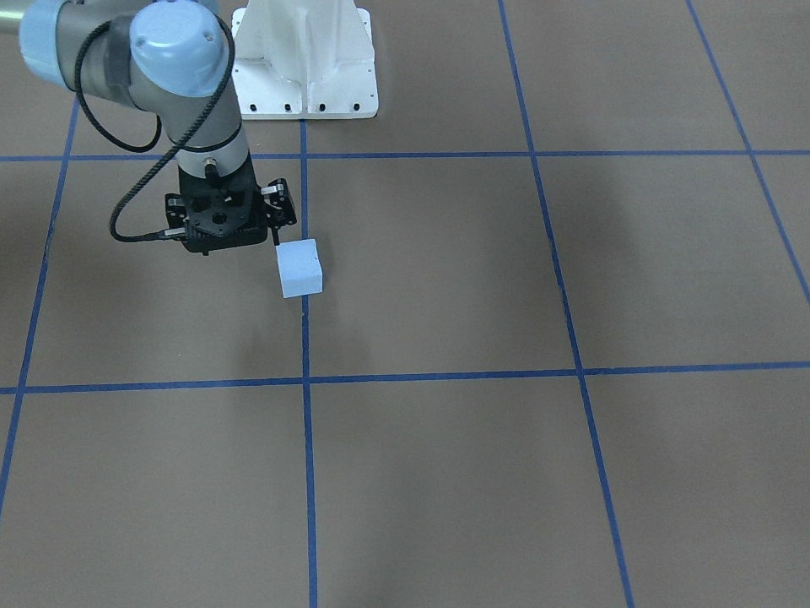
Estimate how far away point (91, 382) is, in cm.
81.8
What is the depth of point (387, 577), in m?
0.731
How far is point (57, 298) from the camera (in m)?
0.868
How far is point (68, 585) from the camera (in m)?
0.714
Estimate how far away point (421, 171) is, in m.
1.003
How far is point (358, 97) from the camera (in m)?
1.038
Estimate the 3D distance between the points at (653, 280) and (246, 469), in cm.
68.7
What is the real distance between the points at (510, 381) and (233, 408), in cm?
39.7
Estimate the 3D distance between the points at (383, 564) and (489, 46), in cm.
94.1
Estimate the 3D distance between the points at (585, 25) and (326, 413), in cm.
93.5
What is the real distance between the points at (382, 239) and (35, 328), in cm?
53.3
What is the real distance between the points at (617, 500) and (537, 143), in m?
0.601
